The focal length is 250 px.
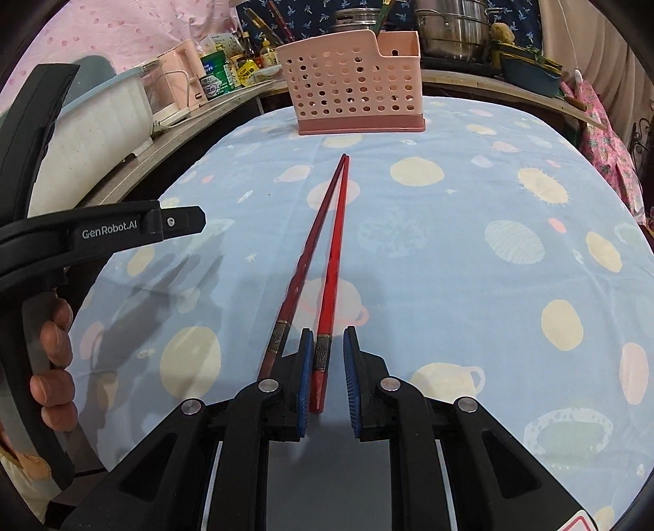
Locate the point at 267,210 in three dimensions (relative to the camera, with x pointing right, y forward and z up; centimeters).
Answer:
(-5.4, 21.7, 5.7)

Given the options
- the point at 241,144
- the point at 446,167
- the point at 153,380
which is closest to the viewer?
the point at 153,380

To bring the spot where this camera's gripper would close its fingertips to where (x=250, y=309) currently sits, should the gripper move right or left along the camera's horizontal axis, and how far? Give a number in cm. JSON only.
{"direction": "left", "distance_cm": 5.0}

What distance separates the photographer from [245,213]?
0.733 feet

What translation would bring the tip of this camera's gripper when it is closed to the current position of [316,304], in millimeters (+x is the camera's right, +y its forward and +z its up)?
(-8, 17, 19)

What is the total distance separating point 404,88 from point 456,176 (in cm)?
14.6

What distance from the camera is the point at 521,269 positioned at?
129 mm

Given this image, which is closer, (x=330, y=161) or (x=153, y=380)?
(x=153, y=380)

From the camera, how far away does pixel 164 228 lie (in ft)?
0.397

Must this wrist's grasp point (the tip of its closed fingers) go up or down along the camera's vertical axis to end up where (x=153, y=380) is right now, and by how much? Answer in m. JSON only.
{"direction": "down", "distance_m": 0.035}

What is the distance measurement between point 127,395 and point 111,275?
17.3 cm

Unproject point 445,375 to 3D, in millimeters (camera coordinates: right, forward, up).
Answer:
(56, 105, -48)

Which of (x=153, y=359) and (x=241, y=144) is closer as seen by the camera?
(x=153, y=359)

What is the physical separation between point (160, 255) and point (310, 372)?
0.694ft

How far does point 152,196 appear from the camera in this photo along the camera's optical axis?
0.346 metres

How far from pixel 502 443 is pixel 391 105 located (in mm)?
341

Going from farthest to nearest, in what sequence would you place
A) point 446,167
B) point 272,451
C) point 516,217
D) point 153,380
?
point 446,167, point 516,217, point 153,380, point 272,451

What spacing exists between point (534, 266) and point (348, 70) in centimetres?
29.4

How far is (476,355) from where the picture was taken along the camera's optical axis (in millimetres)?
107

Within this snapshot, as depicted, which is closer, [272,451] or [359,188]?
[272,451]

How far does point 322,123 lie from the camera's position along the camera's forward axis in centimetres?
31.1

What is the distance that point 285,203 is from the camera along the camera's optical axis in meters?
0.218

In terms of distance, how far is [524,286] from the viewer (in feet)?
0.398

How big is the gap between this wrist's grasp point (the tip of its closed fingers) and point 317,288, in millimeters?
37

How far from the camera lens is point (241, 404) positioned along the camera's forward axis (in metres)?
0.066

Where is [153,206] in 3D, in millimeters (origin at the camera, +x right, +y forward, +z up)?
(-76, 88, 30)
